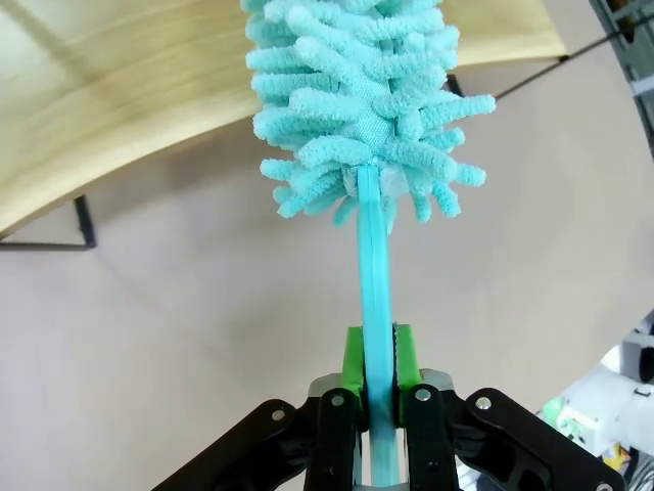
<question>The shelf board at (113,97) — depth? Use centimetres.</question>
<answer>15 cm</answer>
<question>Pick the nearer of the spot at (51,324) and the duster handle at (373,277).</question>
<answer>the duster handle at (373,277)</answer>
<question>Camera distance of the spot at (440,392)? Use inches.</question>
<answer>4 in</answer>
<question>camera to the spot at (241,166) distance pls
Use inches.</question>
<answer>13 in</answer>
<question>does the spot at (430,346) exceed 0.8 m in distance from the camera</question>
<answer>no</answer>
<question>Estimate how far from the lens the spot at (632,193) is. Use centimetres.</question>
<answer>44 cm</answer>
